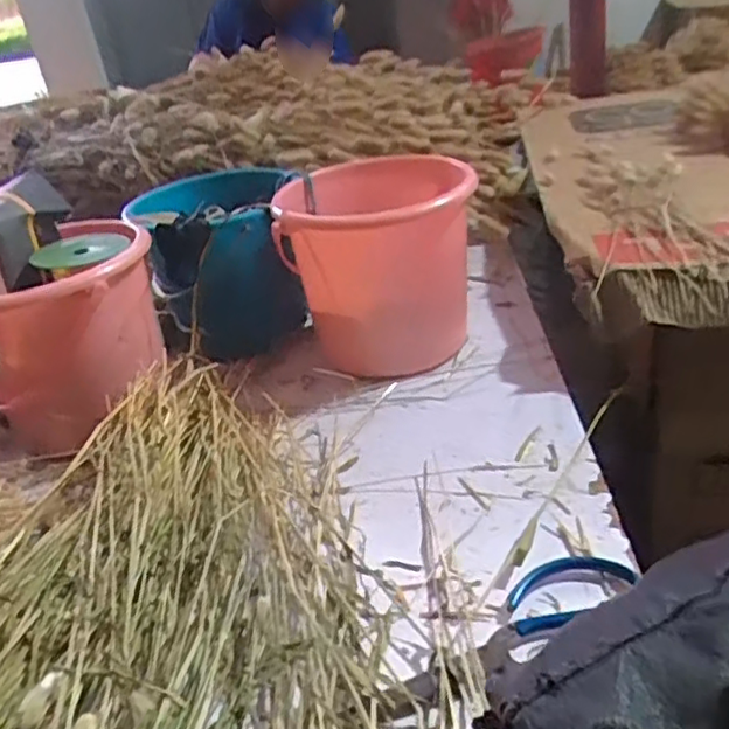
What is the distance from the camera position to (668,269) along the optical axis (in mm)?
707

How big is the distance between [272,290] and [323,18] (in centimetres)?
132.2

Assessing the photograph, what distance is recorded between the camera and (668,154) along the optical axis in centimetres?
93.8

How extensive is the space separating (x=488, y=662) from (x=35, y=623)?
30.6 cm

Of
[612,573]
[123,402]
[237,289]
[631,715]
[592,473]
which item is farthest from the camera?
[237,289]

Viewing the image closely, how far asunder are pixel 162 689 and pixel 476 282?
27.17 inches

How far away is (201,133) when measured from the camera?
104.0 cm

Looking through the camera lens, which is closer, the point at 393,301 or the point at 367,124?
the point at 393,301

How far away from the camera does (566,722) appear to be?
0.896 ft

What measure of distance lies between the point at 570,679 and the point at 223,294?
2.156 ft

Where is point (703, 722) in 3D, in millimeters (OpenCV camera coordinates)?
(125, 132, 274)

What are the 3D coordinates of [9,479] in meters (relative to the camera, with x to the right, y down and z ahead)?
(-0.346, 0.112, 0.728)

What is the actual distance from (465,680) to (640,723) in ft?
0.670

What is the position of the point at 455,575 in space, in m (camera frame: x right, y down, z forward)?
(0.066, 0.154, 0.546)

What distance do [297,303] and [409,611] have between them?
1.472 feet

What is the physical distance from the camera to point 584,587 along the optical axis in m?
0.528

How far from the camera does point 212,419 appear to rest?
0.720 metres

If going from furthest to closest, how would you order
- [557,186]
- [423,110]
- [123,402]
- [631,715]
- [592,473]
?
[423,110]
[557,186]
[123,402]
[592,473]
[631,715]

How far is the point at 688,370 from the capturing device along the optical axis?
768 mm

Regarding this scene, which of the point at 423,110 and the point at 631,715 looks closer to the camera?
the point at 631,715

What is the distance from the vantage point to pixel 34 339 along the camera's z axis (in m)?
0.697

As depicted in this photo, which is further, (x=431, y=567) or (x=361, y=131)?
(x=361, y=131)

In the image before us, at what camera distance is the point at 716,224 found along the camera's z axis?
0.777 meters
